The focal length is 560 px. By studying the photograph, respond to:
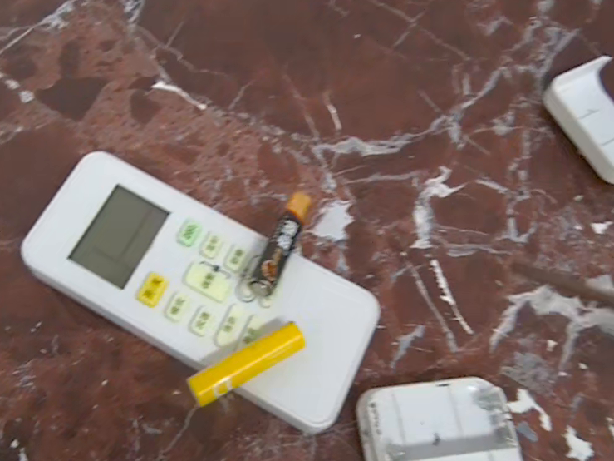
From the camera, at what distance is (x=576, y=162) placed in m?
0.29

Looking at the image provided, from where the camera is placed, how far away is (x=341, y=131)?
0.891 ft

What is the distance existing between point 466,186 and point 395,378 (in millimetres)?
93

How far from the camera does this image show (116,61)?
0.869 ft

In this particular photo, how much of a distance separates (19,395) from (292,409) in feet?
0.33

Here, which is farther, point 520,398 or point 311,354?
point 520,398

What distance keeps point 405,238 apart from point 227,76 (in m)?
0.11

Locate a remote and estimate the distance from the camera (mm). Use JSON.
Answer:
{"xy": [318, 336], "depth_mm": 206}

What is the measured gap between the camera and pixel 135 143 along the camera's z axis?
0.25m

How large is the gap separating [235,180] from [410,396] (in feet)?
0.36

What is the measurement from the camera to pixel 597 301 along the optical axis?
257mm

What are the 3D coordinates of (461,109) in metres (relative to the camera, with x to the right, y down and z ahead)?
(0.070, -0.051, 0.291)

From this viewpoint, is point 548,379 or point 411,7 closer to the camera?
point 548,379

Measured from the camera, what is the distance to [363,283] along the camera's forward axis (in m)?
0.24

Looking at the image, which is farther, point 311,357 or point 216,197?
point 216,197

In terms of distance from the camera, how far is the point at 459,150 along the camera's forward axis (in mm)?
280

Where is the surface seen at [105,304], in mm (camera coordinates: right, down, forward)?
(-75, 26, 195)

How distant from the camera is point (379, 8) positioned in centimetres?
31.1
